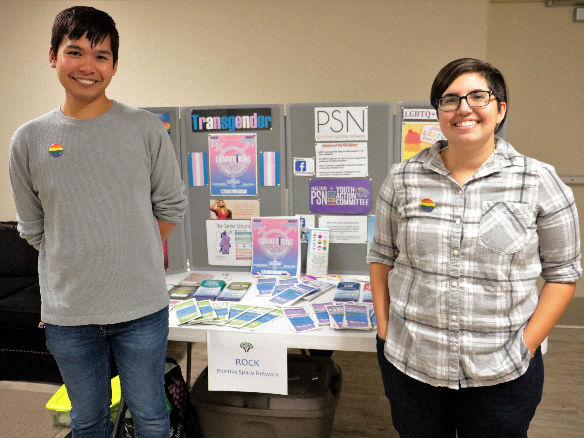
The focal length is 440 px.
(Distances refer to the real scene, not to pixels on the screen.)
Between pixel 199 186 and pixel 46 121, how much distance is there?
3.40ft

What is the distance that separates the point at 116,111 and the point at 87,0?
2.54 meters

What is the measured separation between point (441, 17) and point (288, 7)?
3.44 feet

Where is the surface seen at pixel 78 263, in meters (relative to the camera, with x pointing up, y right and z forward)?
(-0.12, -0.57, 1.17)

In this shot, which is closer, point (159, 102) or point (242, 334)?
point (242, 334)

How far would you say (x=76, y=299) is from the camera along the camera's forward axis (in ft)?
3.84

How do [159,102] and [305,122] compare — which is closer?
[305,122]

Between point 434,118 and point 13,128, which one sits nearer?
point 434,118

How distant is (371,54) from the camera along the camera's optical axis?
10.1ft

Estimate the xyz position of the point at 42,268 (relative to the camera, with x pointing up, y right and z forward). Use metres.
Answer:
(-0.14, -0.70, 1.24)

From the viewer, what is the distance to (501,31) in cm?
319

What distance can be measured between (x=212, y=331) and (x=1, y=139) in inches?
116

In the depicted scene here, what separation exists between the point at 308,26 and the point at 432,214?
7.89ft

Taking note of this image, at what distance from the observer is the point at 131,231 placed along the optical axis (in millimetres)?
1198

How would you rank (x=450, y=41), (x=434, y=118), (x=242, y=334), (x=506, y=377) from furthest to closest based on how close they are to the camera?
(x=450, y=41) → (x=434, y=118) → (x=242, y=334) → (x=506, y=377)

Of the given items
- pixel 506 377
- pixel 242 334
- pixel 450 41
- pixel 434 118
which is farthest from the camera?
pixel 450 41

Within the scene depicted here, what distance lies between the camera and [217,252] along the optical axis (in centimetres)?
223

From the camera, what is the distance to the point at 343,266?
2.18 m

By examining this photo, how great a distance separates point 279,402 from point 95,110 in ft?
4.13

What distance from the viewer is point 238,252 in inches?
87.2

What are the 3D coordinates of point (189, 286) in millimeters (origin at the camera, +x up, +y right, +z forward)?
(-309, -471, 2016)

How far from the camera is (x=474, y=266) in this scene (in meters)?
1.08

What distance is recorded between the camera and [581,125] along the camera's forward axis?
3202mm
